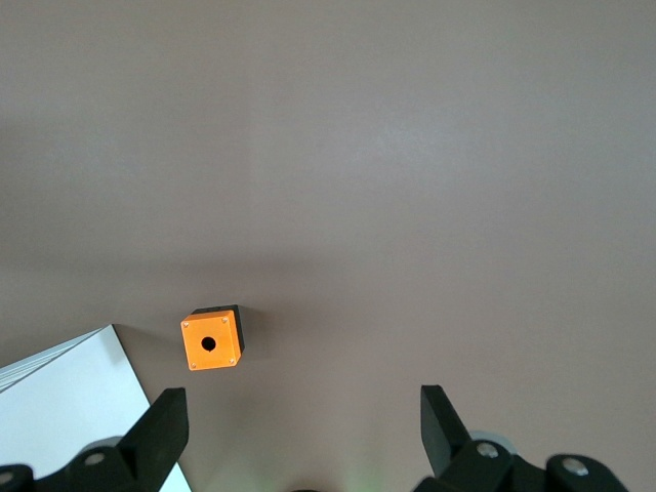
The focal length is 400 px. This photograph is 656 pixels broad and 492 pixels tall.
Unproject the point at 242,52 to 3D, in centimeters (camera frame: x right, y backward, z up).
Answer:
(-13.0, -58.2, 28.8)

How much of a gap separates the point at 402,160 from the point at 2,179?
620 millimetres

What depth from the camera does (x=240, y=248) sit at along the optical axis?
62.4cm

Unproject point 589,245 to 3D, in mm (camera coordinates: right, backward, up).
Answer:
(408, -618, 3)

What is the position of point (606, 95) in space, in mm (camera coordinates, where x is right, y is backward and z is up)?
(411, -585, 226)

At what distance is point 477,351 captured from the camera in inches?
25.40

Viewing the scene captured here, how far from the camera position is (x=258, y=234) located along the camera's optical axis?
0.621 metres

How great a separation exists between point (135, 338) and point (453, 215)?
21.59 inches

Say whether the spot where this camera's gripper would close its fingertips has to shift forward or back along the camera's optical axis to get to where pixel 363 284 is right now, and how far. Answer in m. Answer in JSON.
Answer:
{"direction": "forward", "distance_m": 0.467}

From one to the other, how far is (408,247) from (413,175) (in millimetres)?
111

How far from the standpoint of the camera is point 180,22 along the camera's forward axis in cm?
57.7

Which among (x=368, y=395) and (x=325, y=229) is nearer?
(x=325, y=229)

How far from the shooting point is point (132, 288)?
635mm

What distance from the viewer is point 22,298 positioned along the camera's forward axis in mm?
638

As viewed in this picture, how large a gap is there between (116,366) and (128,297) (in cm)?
10.7

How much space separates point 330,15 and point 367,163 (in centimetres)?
21.9

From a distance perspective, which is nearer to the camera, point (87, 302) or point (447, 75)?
point (447, 75)

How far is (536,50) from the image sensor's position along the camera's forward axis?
57.7 cm

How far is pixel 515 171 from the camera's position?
603 mm

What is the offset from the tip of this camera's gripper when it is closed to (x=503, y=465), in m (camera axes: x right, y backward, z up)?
(0.054, 0.066, 0.005)

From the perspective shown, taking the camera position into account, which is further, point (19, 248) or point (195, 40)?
point (19, 248)

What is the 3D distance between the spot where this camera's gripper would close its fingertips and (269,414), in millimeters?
556

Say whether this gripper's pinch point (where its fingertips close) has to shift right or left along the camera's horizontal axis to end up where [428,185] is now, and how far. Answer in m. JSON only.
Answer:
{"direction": "right", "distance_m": 0.162}

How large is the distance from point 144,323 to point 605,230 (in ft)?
2.457

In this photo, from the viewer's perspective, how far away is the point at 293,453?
67.6 centimetres
